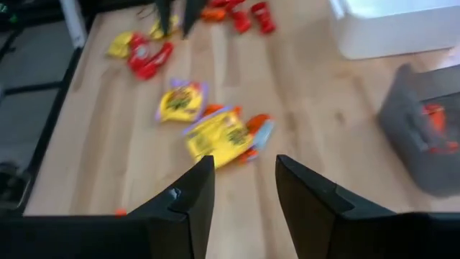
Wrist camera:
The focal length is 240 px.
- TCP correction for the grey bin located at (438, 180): Right: 19.7 cm and down: 7.4 cm.
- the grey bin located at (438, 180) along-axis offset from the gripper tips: 10.2 cm.
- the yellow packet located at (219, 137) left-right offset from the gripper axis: Left: 2.3 cm.
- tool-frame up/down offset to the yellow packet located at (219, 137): Down: 6.3 cm.
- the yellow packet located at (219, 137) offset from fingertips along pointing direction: 18.3 cm.
